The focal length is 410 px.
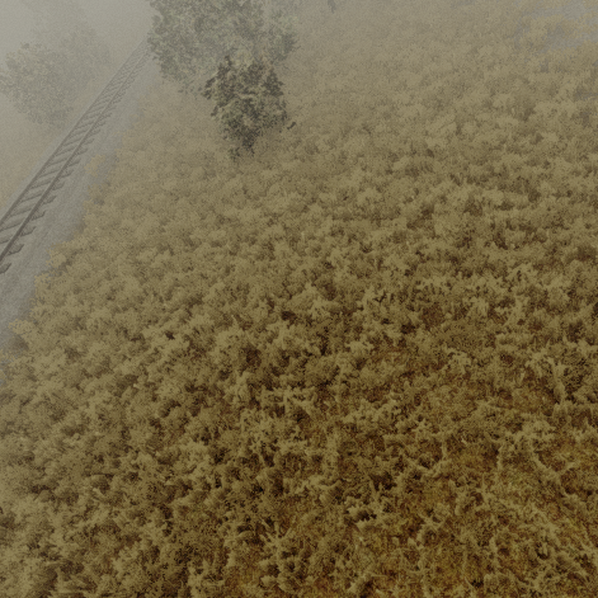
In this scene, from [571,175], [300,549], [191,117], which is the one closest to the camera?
[300,549]

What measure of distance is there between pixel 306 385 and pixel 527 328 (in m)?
3.96

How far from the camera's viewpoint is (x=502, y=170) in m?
9.13

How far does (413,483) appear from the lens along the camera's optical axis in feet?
19.2

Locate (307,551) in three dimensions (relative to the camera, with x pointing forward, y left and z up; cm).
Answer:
(585, -14, -363)

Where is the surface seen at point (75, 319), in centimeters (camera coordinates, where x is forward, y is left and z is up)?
(1163, 612, -56)

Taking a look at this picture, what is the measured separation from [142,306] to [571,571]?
9.46 metres

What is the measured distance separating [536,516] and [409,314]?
145 inches

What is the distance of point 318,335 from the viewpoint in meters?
8.16

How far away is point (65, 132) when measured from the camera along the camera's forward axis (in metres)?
23.9

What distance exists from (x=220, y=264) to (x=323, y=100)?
8.75 metres

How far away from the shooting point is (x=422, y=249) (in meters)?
8.14

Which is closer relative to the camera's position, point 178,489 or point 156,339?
point 178,489

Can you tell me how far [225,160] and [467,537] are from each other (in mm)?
13368

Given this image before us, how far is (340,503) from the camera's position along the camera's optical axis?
5.85m

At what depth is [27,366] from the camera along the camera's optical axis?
1103 cm

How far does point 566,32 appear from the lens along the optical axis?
12635mm

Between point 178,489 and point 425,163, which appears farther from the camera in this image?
point 425,163

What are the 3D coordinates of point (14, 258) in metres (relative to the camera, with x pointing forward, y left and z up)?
(14.34, 9.53, 1.37)

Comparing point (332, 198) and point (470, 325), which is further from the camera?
point (332, 198)

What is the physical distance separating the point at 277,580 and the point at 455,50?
17.1 meters

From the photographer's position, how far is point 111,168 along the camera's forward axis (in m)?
17.9

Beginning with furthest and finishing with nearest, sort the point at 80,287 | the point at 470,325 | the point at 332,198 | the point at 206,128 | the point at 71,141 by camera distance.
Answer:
the point at 71,141, the point at 206,128, the point at 80,287, the point at 332,198, the point at 470,325
